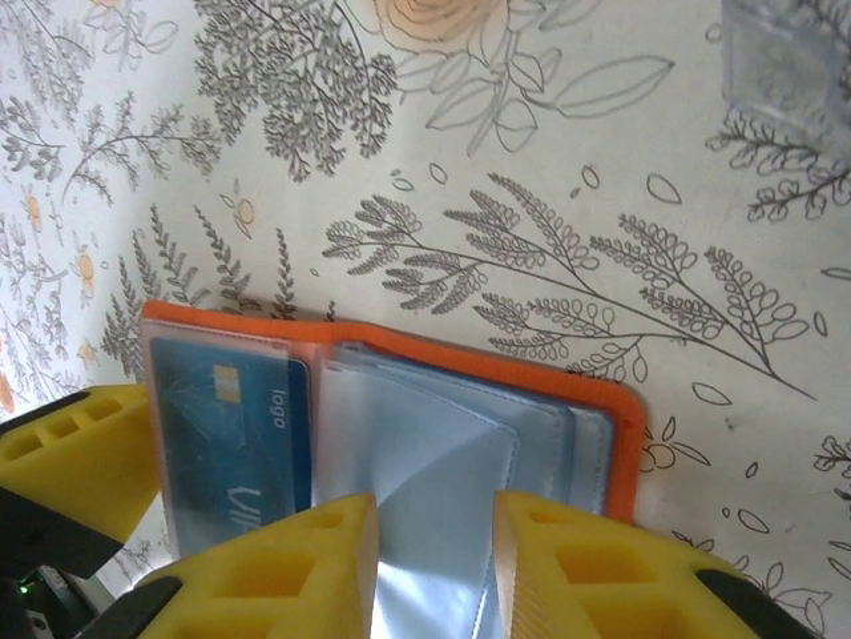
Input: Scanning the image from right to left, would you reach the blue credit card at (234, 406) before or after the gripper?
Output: after
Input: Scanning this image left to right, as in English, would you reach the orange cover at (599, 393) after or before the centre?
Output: after
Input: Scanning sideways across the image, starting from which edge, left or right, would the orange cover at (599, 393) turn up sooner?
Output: right
